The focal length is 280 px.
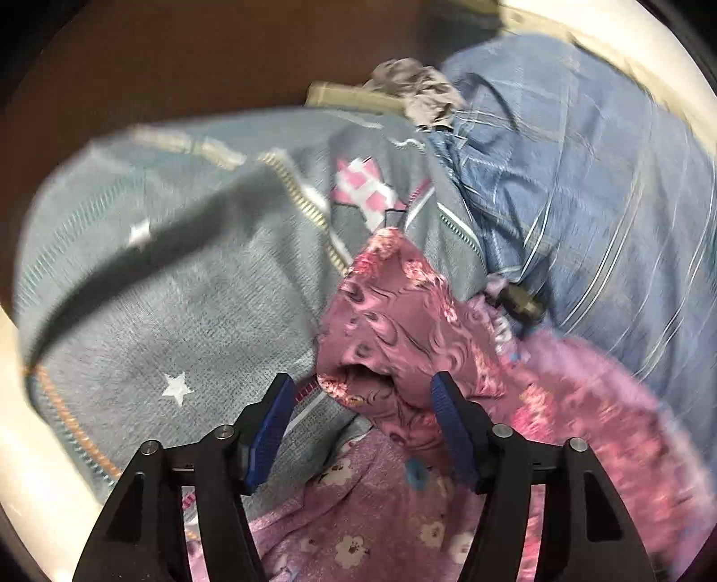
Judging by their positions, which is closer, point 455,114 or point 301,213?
point 301,213

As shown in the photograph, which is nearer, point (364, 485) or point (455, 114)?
point (364, 485)

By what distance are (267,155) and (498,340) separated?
23.4 cm

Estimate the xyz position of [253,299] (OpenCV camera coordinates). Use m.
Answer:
(-0.043, -0.003, 0.105)

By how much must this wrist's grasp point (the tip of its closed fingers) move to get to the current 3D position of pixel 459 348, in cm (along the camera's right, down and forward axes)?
(5.3, -1.2, 1.3)

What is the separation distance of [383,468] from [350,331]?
2.65 inches

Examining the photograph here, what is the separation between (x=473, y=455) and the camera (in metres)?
0.063

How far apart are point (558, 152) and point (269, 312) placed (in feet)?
1.135

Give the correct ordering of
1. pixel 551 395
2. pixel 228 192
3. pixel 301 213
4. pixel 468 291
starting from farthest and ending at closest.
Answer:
1. pixel 468 291
2. pixel 551 395
3. pixel 301 213
4. pixel 228 192

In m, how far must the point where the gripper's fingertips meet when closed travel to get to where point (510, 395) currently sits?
0.132

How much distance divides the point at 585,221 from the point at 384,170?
0.803 ft

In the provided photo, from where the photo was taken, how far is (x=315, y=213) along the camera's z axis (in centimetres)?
13.7

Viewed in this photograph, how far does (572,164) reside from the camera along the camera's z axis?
21.8cm

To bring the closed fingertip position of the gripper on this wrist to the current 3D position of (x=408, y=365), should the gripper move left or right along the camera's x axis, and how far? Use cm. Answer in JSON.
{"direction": "right", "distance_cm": 2.1}

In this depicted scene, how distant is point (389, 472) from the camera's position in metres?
0.114

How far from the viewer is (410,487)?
119mm

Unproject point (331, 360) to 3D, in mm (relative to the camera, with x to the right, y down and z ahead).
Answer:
(-12, 22, 111)

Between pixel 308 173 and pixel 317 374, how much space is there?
0.349 ft

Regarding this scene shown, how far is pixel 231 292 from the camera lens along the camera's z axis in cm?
9.9

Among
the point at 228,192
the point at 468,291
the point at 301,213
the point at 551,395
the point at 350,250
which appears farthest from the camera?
the point at 468,291

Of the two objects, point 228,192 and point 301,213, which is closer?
point 228,192

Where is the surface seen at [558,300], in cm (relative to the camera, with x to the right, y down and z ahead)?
(23.2, -0.7, 26.6)

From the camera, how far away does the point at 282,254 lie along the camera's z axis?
119 mm

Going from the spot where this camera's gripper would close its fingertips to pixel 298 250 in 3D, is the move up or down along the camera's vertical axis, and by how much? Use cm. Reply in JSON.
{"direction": "up", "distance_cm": 6.1}

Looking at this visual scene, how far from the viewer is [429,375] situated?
12.3 cm

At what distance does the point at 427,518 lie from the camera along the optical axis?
0.109m

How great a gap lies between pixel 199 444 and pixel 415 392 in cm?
9.0
